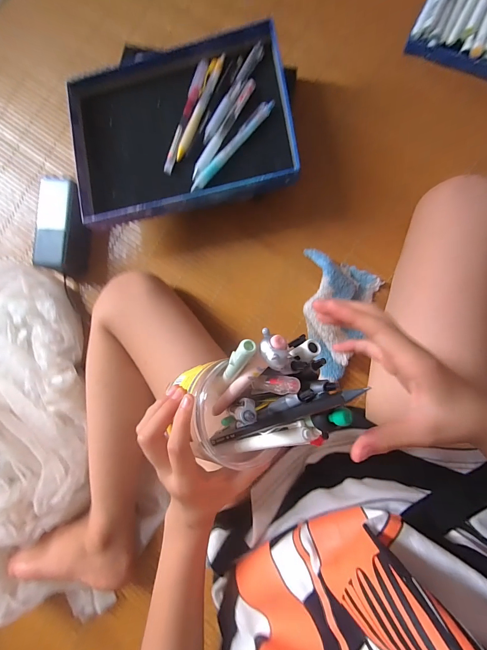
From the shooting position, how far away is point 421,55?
396mm

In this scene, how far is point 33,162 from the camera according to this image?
48.8 cm

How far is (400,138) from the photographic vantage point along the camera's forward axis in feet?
1.359

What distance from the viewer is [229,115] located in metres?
0.370

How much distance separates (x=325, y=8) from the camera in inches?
16.70

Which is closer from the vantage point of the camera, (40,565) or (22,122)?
(40,565)

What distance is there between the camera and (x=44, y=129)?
0.484 m

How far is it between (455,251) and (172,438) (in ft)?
1.062

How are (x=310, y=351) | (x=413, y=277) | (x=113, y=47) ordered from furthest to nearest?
(x=113, y=47) > (x=413, y=277) > (x=310, y=351)

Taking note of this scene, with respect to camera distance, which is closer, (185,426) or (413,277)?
(185,426)

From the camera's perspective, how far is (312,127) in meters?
0.433

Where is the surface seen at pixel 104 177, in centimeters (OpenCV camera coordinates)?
(-18.1, -19.1, 39.1)

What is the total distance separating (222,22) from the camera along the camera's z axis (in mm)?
448

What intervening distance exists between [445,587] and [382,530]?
0.046 meters

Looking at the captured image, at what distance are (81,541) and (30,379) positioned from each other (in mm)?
227

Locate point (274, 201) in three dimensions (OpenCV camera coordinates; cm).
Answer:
(4.5, -17.6, 42.9)

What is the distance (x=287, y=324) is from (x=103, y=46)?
51.7 cm

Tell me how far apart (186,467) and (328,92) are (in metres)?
0.507

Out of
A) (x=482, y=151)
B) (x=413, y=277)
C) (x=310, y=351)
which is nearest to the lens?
(x=310, y=351)

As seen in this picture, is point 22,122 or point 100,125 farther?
point 22,122

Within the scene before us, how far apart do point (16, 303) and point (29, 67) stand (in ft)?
1.286

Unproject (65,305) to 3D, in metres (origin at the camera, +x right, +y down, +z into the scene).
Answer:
(-0.262, -0.029, 0.443)

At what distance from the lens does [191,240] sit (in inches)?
16.96
